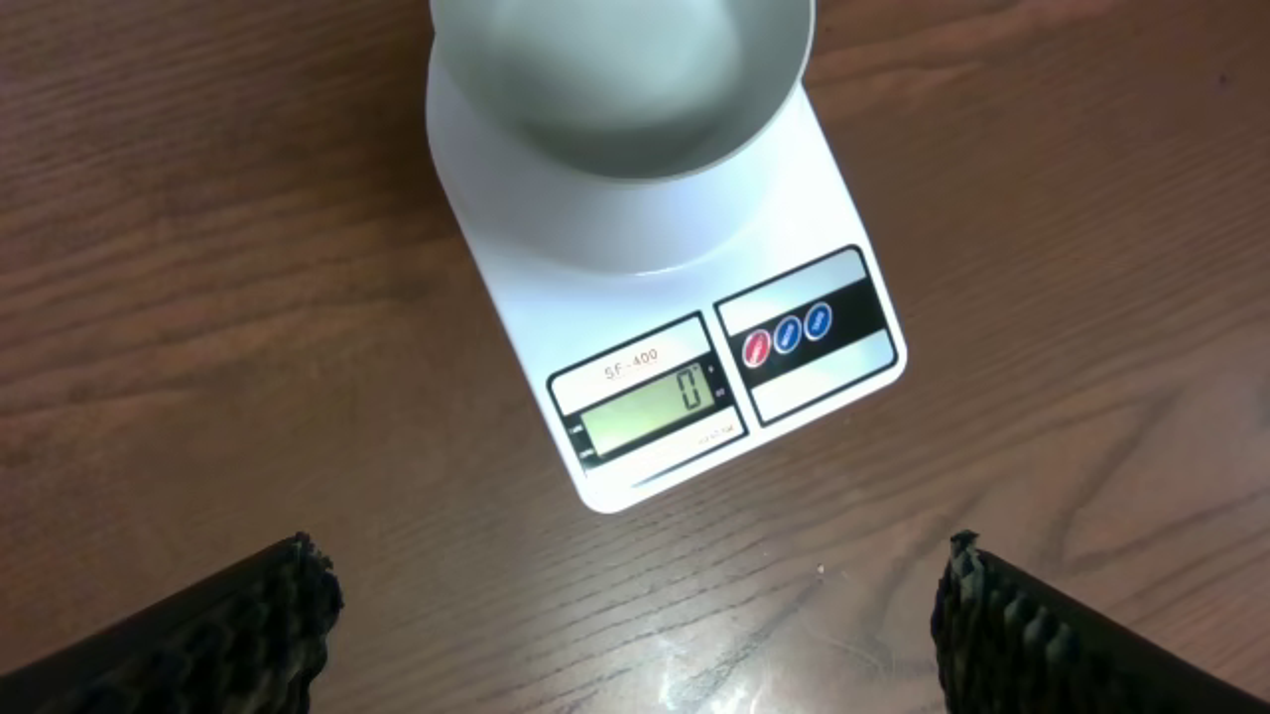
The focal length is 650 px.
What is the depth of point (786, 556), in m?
0.280
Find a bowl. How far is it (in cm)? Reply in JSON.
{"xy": [620, 90], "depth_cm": 24.0}
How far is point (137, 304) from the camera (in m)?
0.253
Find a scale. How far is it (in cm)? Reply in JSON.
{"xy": [655, 298], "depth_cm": 25.6}
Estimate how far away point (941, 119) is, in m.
0.299
